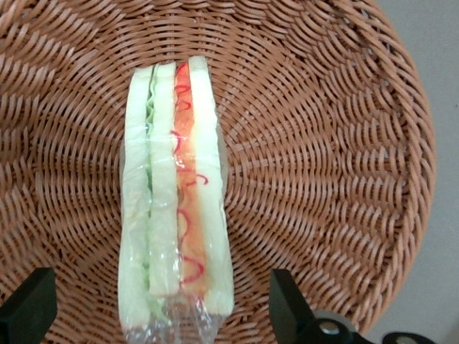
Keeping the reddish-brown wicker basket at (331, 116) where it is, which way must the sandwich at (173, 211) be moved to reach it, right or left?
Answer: right
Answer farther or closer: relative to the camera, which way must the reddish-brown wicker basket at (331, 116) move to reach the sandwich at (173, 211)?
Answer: closer
